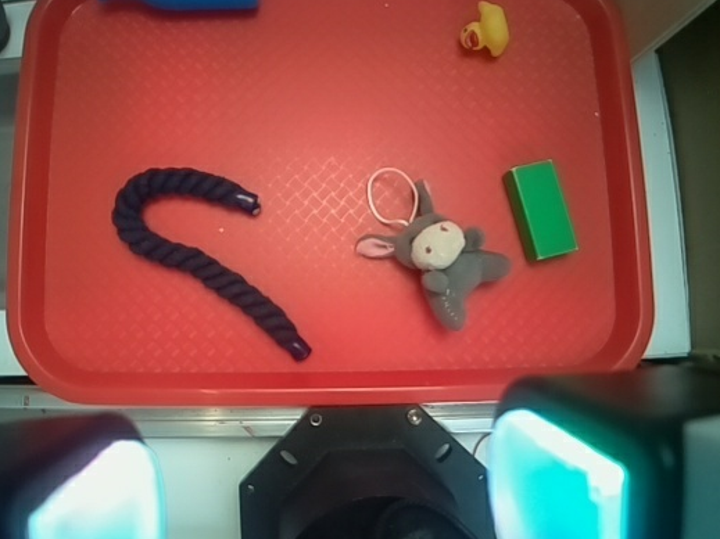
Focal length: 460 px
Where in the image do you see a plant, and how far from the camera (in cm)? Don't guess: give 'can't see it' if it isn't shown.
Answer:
can't see it
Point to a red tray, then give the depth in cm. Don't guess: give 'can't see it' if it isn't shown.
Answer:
(326, 68), 30.5 cm
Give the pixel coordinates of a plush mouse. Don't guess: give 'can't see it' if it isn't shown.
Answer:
(448, 259)
